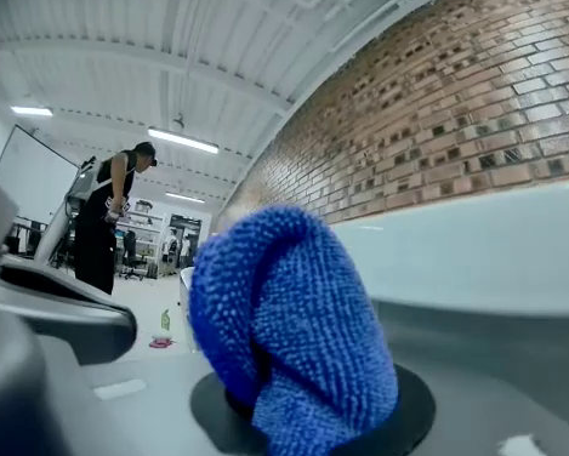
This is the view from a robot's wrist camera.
Between the spot at pixel x=368, y=195 and the spot at pixel x=183, y=274, which is at greater depth? Reply in plain English.
The spot at pixel x=183, y=274 lies farther out.

Between the spot at pixel x=266, y=78 and the spot at pixel x=362, y=203, which is at greater depth? Reply in plain English.
The spot at pixel x=266, y=78 lies farther out.

Between the spot at pixel x=354, y=97 and the spot at pixel x=476, y=174, which is at greater depth? Reply in plain English.
The spot at pixel x=354, y=97 lies farther out.

Depth of the spot at pixel x=416, y=136 from the viewer? Reply in plain English.
About 21.9 inches.

From the spot at pixel x=368, y=195, how far is the spot at pixel x=354, y=97? Reply in plain English.
About 29.0 inches, straight-line.

Straight-line distance, the spot at pixel x=476, y=174 to the spot at pixel x=362, y=203? Reply in plain English.
About 18.0 inches.

What's the distance between the spot at pixel x=416, y=136 and the spot at pixel x=183, y=274? Reply in plain English.
Straight line: 80.2 inches.

